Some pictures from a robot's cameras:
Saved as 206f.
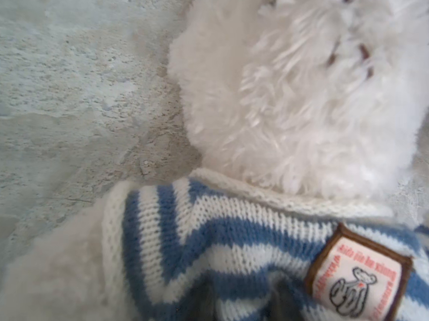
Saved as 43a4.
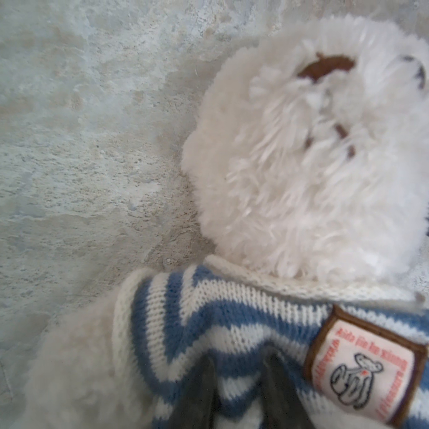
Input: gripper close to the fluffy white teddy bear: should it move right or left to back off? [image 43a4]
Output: Left
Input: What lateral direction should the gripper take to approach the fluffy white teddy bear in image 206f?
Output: Right
